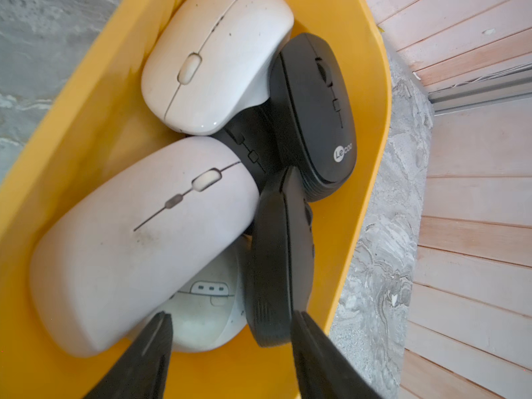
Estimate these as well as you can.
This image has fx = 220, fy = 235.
### How far laterally do the gripper fingers have to travel to be aligned with the storage box @ x=75, y=125, in cm? Use a full sentence.
The lateral shift required before the jaws line up with the storage box @ x=75, y=125 is 4.9 cm to the left.

### How far is the storage box @ x=75, y=125 from where the picture was taken, in cm? Use a full sentence.
The storage box @ x=75, y=125 sits 6.9 cm from the camera.

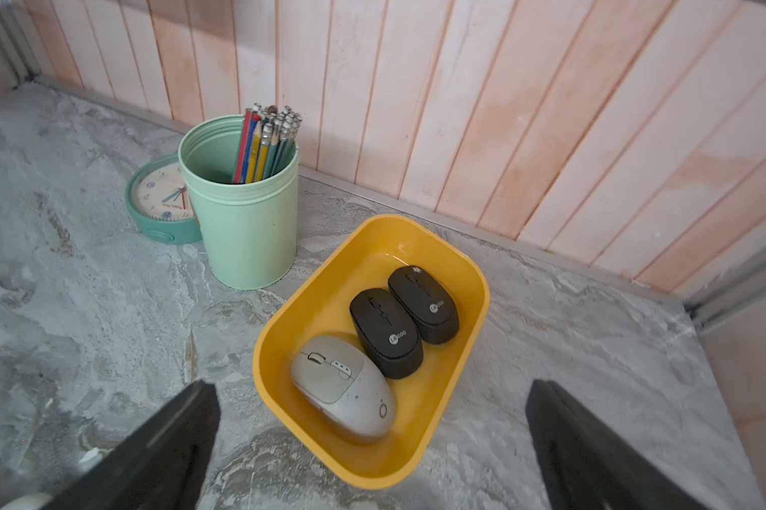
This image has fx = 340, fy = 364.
### How far laterally do the gripper fingers have to travel to be aligned with the grey mouse @ x=340, y=387, in cm? Use a full sentence.
The lateral shift required before the jaws line up with the grey mouse @ x=340, y=387 is 3.3 cm to the left.

### How far is the yellow storage box @ x=372, y=243 from where the picture was taken, in cm? Use a full sentence.
The yellow storage box @ x=372, y=243 sits 43.5 cm from the camera.

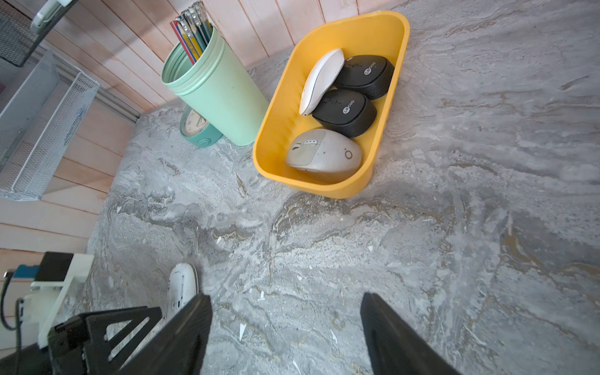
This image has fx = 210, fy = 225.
### How far laterally do the gripper fingers have to travel to be aligned with the shallow yellow plastic storage box @ x=344, y=191, in cm? Use a full sentence.
The lateral shift required before the jaws line up with the shallow yellow plastic storage box @ x=344, y=191 is 6.1 cm to the right.

### How far is the slim white mouse @ x=319, y=81 from where the picture was taken, in cm? Use a full sentence.
The slim white mouse @ x=319, y=81 sits 31.3 cm from the camera.

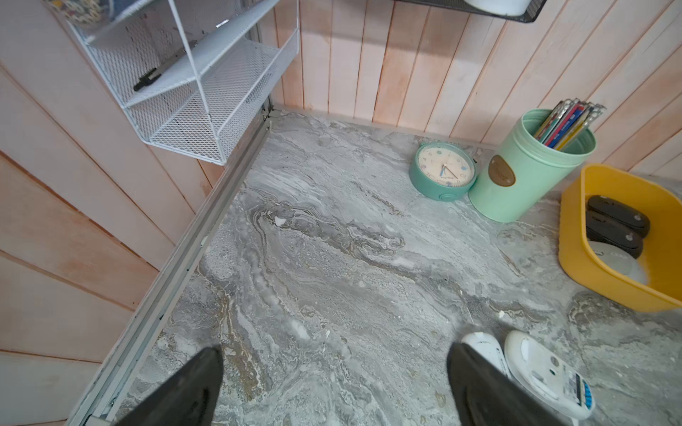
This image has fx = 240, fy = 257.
### How far laterally do the gripper fingers have to travel to be aligned with the upturned white mouse @ x=549, y=372, in cm? Use a full sentence.
The lateral shift required before the jaws line up with the upturned white mouse @ x=549, y=372 is 26.7 cm to the right.

### How far is the upturned white mouse @ x=549, y=372 from where the picture was taken, in cm? Use a full sentence.
The upturned white mouse @ x=549, y=372 sits 29.6 cm from the camera.

